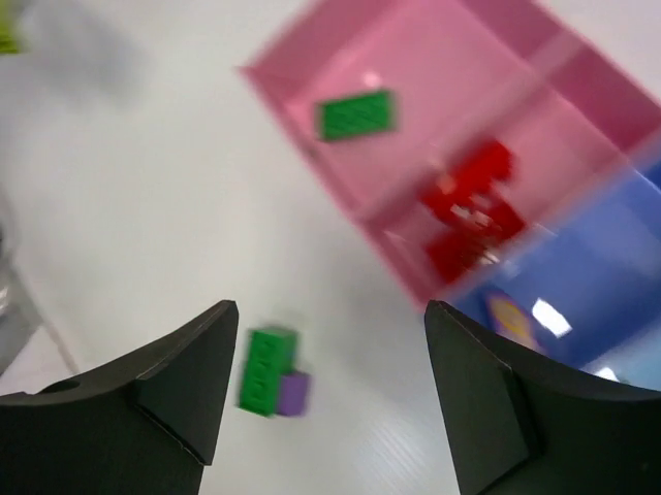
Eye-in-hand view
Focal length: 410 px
From the purple lego seen at x=294, y=386, the jaws are off to the right as seen in the photo.
To avoid the green lego seen at x=362, y=113, the gripper should sidestep left.
Considering only the image's vertical axis, the way the purple lego seen at x=294, y=386 lies from the green lego seen at x=362, y=113 is down.
